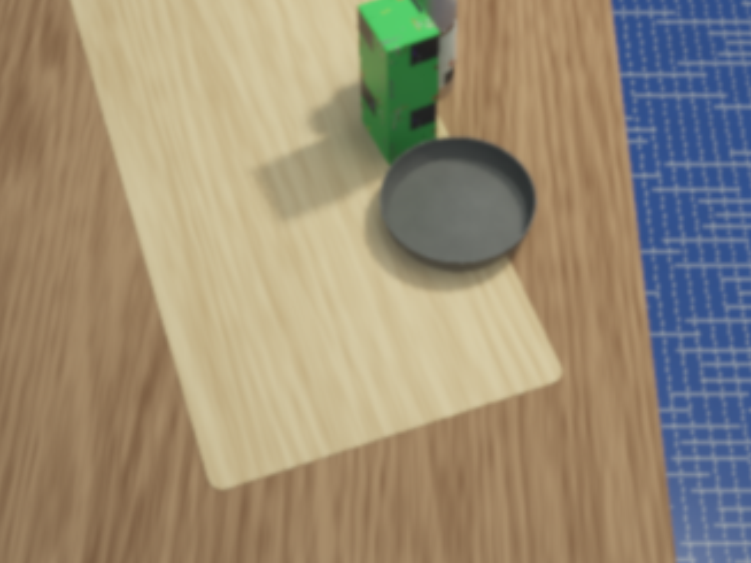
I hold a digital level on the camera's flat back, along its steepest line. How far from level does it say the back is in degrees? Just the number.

33

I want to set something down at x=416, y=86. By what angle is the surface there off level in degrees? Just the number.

90

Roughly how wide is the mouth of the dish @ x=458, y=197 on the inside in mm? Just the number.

117

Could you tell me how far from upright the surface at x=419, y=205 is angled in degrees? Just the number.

90

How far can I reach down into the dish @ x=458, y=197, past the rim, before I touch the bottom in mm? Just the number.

20

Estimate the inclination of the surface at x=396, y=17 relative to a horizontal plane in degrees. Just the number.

0

